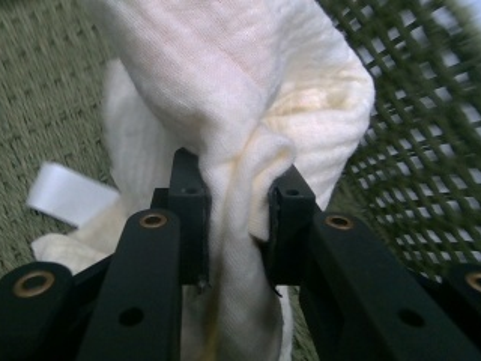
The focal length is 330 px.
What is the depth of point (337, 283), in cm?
6.4
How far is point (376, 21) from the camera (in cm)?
15.5
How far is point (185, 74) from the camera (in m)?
0.09
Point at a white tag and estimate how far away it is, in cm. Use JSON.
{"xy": [68, 196], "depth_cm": 20.4}
